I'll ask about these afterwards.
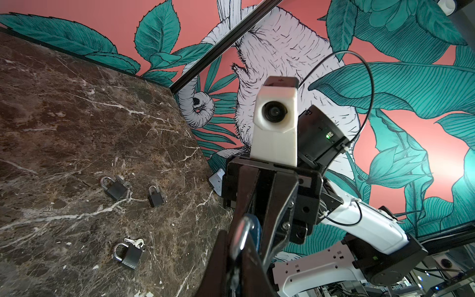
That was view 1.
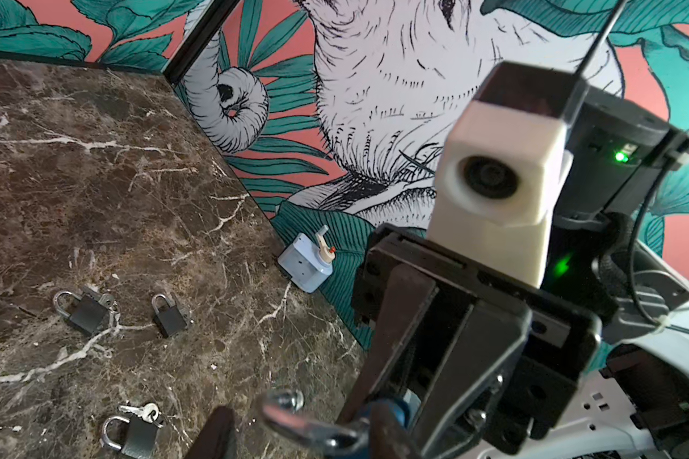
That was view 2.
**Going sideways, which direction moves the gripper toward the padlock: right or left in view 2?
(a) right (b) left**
b

